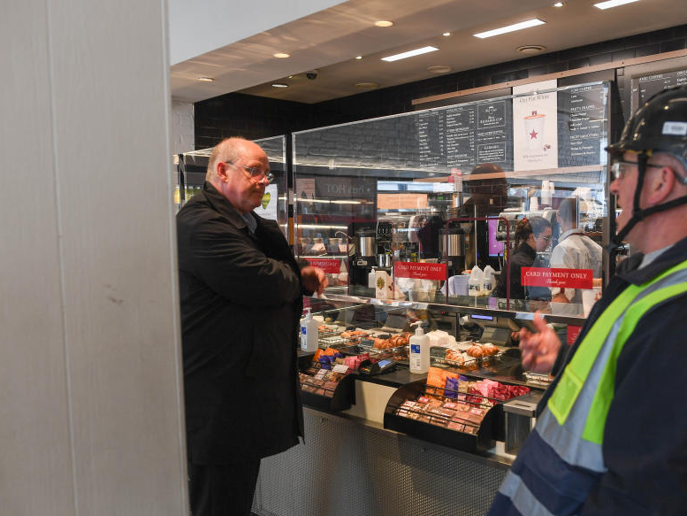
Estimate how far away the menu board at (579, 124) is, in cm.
271.5
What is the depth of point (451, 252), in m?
3.170
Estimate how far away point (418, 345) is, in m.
3.088
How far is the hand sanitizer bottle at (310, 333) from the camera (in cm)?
368.8
